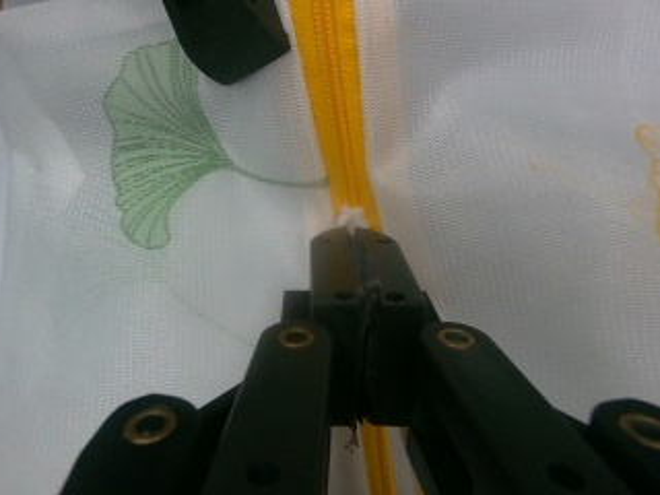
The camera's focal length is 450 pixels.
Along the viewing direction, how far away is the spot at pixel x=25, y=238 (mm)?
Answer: 121
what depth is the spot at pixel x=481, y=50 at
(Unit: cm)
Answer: 14.0
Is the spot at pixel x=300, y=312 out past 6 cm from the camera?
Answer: yes
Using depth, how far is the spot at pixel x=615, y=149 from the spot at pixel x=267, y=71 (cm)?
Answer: 10.7
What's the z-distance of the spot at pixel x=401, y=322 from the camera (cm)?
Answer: 7.7
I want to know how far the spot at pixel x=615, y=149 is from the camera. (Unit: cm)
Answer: 13.9
